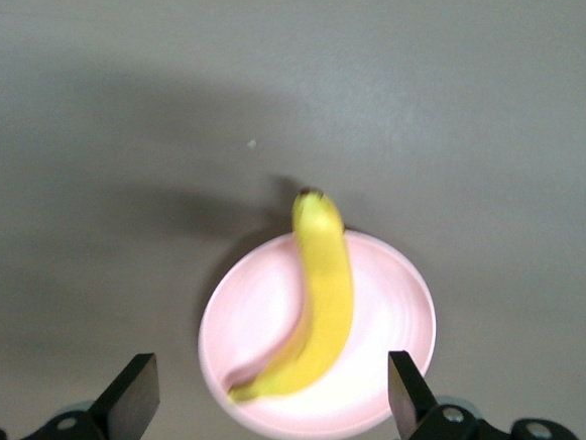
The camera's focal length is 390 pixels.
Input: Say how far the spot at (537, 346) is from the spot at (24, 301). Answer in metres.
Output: ~0.454 m
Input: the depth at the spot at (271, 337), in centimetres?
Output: ~33.3 cm
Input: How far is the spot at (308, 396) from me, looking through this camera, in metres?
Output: ~0.350 m
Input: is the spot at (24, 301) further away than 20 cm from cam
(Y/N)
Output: Y
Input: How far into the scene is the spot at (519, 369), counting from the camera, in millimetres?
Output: ~366 mm
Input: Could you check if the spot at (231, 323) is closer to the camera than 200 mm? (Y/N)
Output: N
